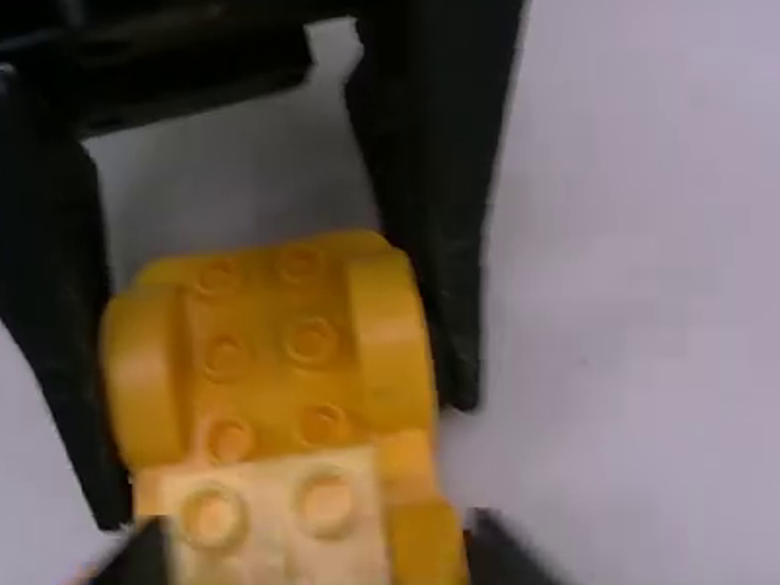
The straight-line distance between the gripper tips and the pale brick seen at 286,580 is 11 mm.
